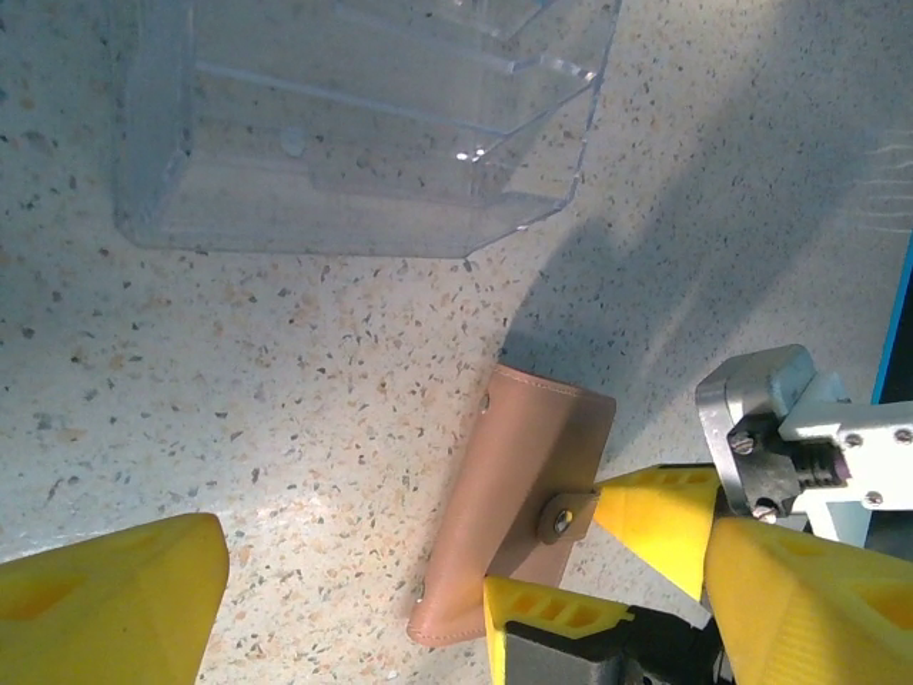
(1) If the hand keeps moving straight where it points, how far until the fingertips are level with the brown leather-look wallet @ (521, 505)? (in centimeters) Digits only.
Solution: 9.2
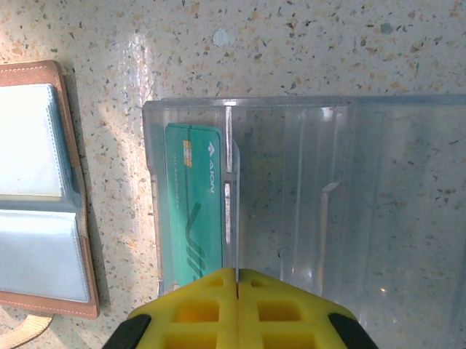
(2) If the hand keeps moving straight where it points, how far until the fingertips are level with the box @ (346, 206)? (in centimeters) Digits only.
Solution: 4.8
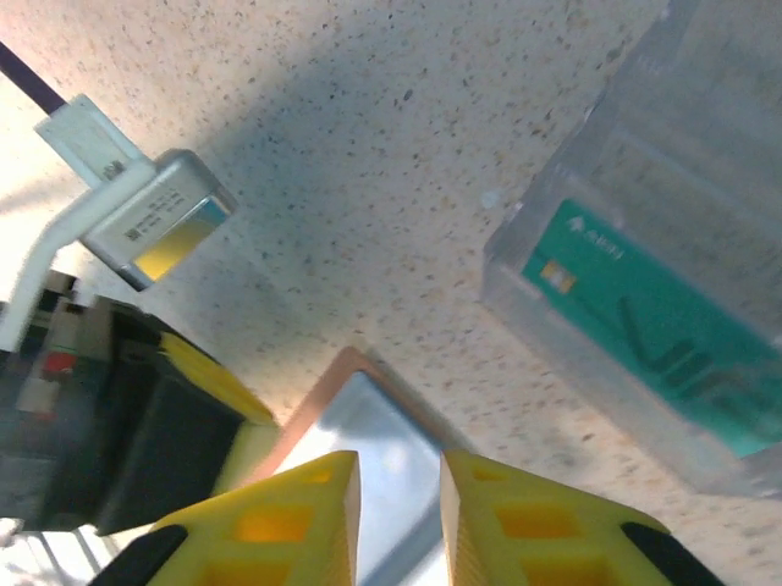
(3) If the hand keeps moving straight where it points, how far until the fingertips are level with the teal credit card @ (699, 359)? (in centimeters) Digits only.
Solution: 4.4
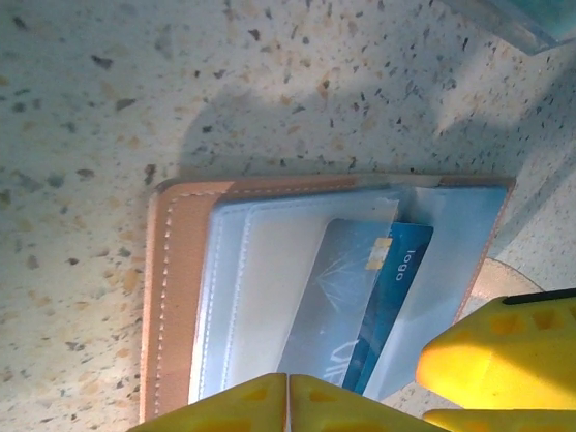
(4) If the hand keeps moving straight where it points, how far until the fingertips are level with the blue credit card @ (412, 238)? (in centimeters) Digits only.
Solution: 5.3
